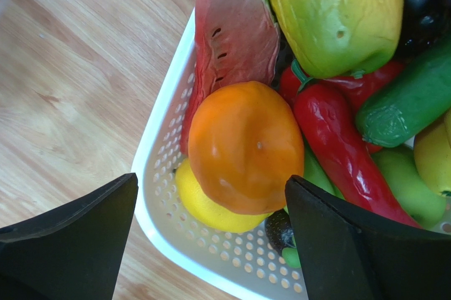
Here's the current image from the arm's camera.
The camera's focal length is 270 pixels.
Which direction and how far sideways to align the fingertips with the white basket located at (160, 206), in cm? left: 3.9 cm
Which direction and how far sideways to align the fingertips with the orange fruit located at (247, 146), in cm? right: 2.2 cm
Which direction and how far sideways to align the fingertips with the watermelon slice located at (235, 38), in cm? right: 1.5 cm
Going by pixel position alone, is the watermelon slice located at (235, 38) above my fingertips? yes
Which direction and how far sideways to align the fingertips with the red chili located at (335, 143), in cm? right: 7.6 cm
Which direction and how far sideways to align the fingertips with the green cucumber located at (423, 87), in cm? right: 10.9 cm
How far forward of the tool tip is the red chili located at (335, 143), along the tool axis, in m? 0.023 m
